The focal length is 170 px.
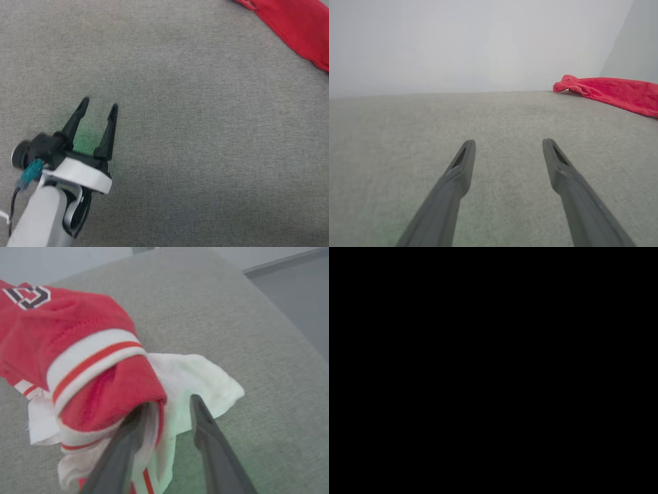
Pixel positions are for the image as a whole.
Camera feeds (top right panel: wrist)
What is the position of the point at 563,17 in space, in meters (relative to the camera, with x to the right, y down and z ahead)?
(0.195, -0.298, 0.444)

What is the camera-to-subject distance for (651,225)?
139mm

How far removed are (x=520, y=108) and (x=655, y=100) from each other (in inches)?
11.36

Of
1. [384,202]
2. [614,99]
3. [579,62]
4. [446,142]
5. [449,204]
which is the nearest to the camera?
[449,204]

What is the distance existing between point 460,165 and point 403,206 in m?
0.09

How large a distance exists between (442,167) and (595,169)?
0.535 ft

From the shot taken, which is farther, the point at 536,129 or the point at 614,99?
the point at 614,99

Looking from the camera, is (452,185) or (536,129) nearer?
(452,185)

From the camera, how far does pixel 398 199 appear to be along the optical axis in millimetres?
142

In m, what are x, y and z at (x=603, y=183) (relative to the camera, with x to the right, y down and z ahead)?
(0.115, 0.063, 0.165)

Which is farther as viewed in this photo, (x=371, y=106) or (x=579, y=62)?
(x=579, y=62)

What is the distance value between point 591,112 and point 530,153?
0.547 ft

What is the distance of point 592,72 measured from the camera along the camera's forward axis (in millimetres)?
601

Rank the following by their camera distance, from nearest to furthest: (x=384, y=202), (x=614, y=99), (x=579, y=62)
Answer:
(x=384, y=202) < (x=614, y=99) < (x=579, y=62)

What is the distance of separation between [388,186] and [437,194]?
0.11m

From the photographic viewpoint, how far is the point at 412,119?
0.742 ft

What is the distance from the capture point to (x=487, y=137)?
8.11 inches

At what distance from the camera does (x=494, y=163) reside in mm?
176

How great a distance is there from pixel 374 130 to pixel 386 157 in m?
0.05

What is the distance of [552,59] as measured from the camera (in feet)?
1.70

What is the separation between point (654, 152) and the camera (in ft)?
0.70

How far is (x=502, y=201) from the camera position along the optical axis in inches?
5.70

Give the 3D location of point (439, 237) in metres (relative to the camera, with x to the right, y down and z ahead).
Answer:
(-0.018, 0.037, 0.057)
